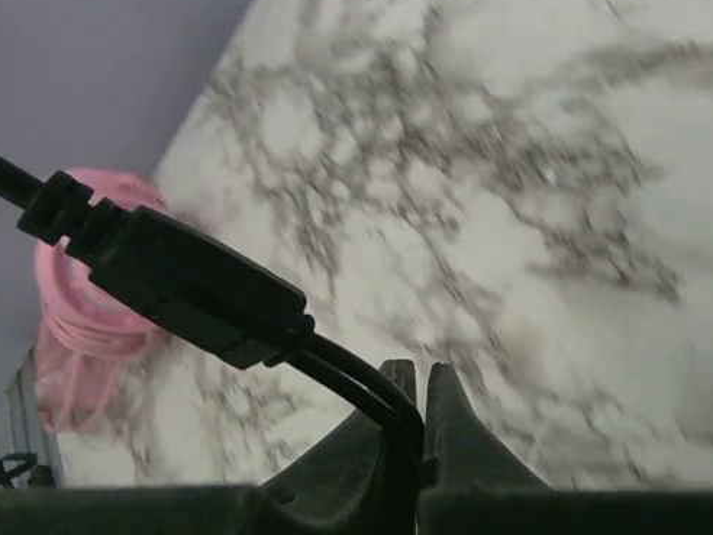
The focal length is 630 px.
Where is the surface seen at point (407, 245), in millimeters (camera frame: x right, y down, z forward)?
(28, -11, 337)

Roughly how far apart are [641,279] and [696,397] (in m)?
0.051

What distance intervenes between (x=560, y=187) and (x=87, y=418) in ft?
1.320

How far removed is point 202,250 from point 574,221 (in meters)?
0.202

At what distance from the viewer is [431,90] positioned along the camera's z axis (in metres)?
0.372

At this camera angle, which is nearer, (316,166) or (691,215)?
(691,215)

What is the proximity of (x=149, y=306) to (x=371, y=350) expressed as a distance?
0.236m

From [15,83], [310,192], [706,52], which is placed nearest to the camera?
[706,52]

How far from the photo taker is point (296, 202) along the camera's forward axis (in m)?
0.441

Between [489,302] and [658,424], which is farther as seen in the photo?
[489,302]

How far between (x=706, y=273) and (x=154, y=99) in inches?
24.03

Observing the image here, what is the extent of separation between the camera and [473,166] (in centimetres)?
32.2

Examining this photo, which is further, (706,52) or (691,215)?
(706,52)

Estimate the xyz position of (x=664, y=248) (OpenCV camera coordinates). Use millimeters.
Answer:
(116, -7, 224)

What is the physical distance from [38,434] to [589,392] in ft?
1.900

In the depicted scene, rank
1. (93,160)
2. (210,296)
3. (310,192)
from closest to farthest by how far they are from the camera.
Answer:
(210,296), (310,192), (93,160)

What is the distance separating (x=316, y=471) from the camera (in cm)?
8.3

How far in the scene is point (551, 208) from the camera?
0.895 ft

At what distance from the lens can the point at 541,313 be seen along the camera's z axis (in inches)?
10.07

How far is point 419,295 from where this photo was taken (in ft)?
1.039

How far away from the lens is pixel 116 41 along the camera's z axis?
0.656 metres

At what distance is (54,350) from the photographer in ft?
1.886

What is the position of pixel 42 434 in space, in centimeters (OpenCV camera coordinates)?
(-29.4, 15.9, 63.2)
